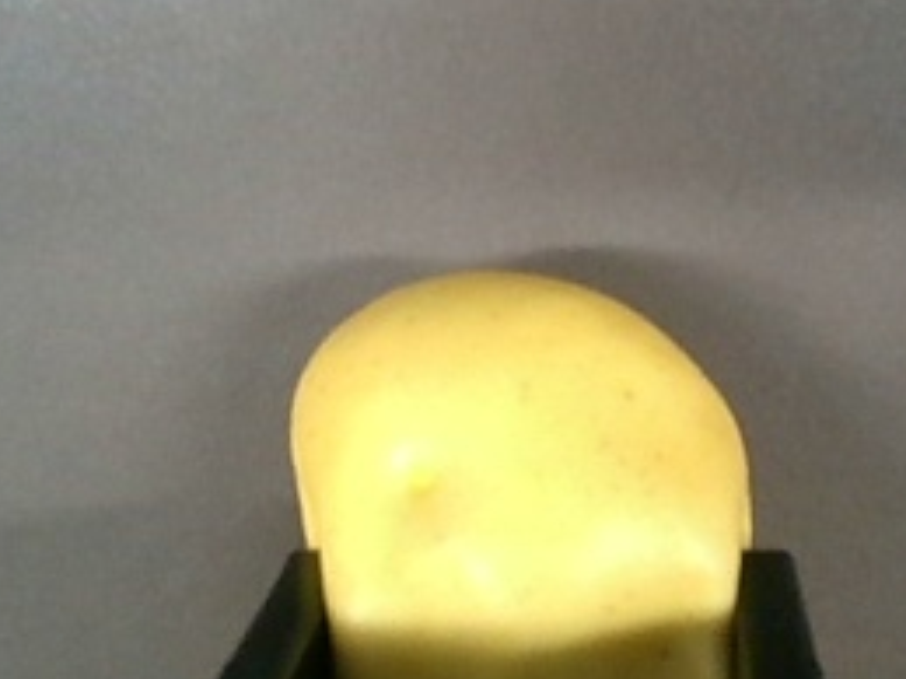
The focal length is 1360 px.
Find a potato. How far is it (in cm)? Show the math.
Pixel: (512, 628)
Endpoints: (330, 635), (736, 635)
Size in pixels = 736 − 330 = 406 px
Physical size ≈ 4.2 cm
Distance from the camera = focal length × physical size / size in pixels = 1360 × 4.2 / 406 = 14.1 cm
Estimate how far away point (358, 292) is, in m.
0.177
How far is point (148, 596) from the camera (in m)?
0.178
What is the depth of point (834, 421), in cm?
18.2
